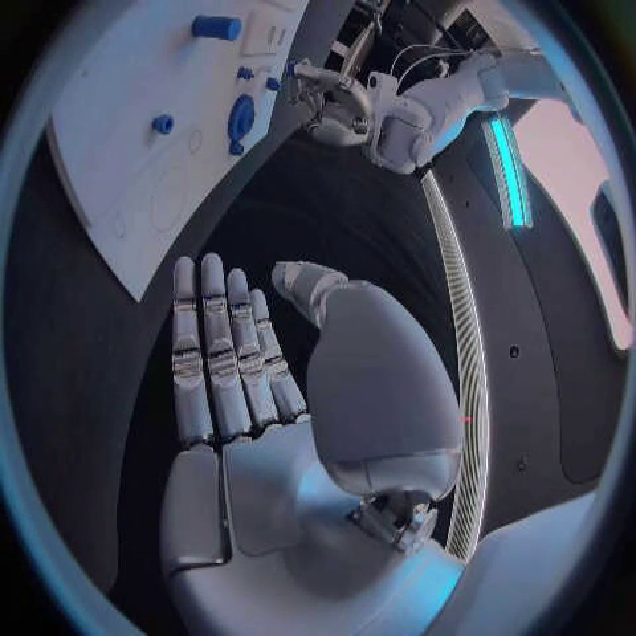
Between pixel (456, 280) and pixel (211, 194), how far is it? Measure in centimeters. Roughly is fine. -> 232
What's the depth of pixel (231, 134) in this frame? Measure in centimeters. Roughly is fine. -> 20
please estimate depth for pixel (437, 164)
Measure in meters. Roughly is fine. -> 2.17
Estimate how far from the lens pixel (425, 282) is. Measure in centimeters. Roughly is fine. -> 142
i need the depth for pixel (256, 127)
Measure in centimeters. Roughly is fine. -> 27
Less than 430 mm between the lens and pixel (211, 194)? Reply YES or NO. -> YES.
